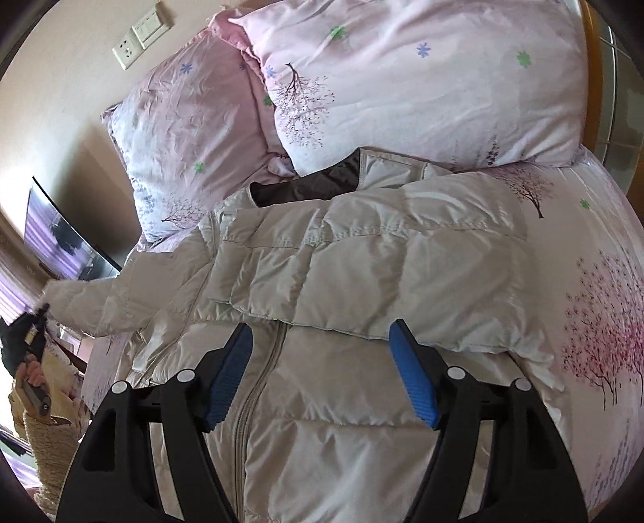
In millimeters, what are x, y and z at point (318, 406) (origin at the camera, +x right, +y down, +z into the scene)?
(-2, 99, 155)

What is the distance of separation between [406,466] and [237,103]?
52.2 cm

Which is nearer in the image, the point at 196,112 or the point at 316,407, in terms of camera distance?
the point at 316,407

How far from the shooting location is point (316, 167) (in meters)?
0.381

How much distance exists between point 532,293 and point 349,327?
6.43 inches

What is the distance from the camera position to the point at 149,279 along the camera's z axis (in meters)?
0.371

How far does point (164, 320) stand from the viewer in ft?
1.000

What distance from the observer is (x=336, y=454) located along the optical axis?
4.99 inches

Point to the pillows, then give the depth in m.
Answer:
(402, 93), 0.243 m

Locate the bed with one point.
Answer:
(595, 257)

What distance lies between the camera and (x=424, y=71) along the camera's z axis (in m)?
0.212

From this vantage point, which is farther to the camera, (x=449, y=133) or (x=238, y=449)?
(x=449, y=133)

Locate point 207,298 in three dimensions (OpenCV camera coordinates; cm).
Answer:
(-15.4, 4.3, 30.8)

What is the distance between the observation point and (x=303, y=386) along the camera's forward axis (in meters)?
0.172

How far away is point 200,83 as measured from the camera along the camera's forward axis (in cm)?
31.9

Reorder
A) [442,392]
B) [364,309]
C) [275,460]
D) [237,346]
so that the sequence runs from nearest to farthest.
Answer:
1. [442,392]
2. [237,346]
3. [275,460]
4. [364,309]

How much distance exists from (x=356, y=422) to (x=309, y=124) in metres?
0.375

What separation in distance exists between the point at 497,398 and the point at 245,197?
42.0 cm

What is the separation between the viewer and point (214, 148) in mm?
392
